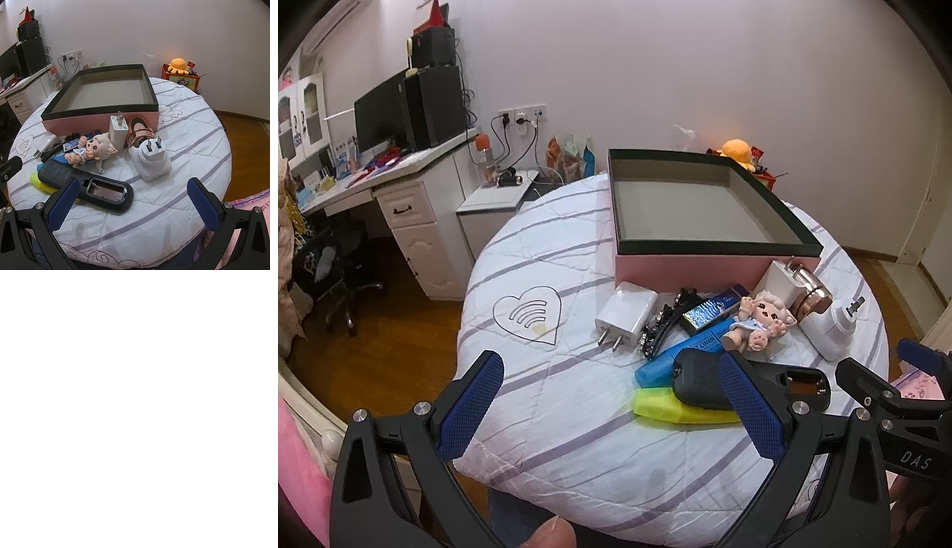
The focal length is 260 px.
[request] Determine whether the white quilted cover at (538, 371) or the desk at (405, 185) is closer to the camera.
[reply] The white quilted cover.
[request] How far away from the viewer does the yellow highlighter at (669, 406) sit? Use millimetres.
[reply] 152 mm.
[request] The blue highlighter at (661, 368) closer than the flat white charger at (626, 318)?
[reply] Yes.
[request] Distance, the white quilted cover at (538, 371) to the blue highlighter at (661, 368)? Use millimetres.
[reply] 92 mm.
[request] Which one is deeper in the image, the pink box at (682, 269) or pixel (594, 169)?
[reply] Pixel (594, 169).
[request] In this picture, how far from the camera is the black hair clip at (663, 329)? Use millimetres.
[reply] 200 mm.
[request] Distance between the flat white charger at (626, 318) and the desk at (405, 185) please
Use millimetres.
[reply] 1007 mm.
[request] If you measured straight from the yellow highlighter at (669, 406) to the pink box at (682, 269) with a ruler, what would you get? Use millimetres.
[reply] 123 mm.
